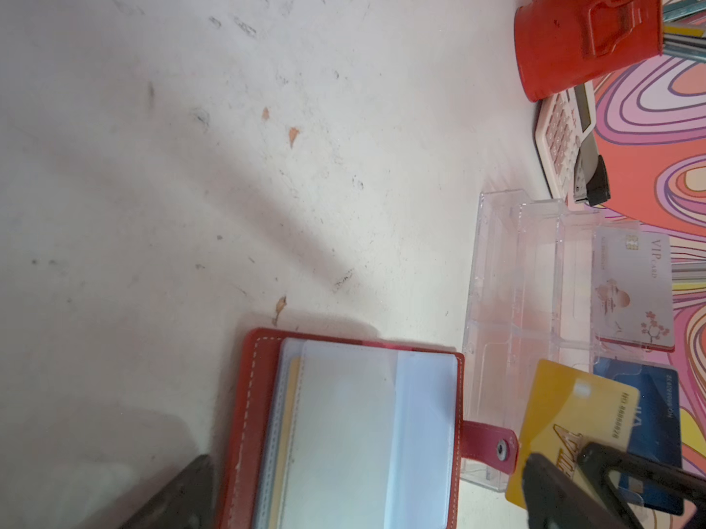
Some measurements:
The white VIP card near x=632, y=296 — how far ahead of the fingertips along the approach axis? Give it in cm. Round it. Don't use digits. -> eighteen centimetres
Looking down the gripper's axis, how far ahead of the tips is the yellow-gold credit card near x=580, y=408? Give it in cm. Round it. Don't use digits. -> nine centimetres
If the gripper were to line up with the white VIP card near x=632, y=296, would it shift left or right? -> right
